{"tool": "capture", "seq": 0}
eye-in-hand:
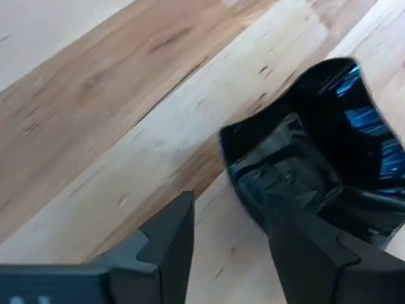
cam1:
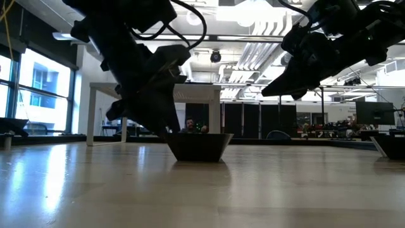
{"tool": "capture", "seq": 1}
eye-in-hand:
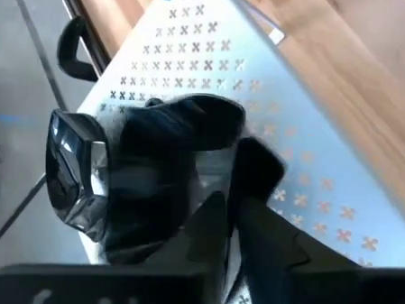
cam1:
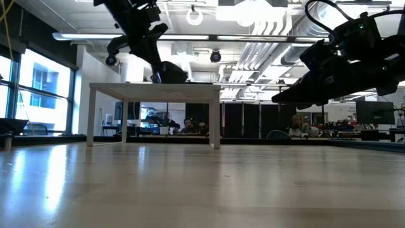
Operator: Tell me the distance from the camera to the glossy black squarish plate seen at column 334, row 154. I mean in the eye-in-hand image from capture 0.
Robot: about 137 mm
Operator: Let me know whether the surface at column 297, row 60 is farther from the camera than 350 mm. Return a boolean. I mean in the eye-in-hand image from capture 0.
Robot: false
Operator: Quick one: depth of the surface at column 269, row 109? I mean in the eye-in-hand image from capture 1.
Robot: about 146 mm
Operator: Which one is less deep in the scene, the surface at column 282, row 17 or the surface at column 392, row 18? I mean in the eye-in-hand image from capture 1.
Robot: the surface at column 392, row 18
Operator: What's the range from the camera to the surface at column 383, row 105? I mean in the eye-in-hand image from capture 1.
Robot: about 246 mm
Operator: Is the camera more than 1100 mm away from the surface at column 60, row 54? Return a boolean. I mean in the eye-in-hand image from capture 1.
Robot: false
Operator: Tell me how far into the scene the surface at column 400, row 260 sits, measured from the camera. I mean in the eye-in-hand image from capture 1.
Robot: about 118 mm
